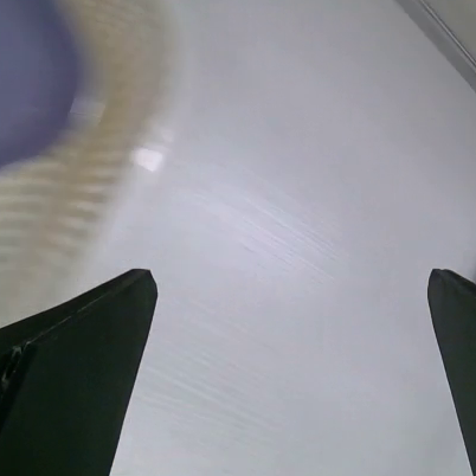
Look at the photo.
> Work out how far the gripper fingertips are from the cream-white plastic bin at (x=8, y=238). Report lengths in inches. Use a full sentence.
The separation between the fingertips and the cream-white plastic bin measures 8.5 in.
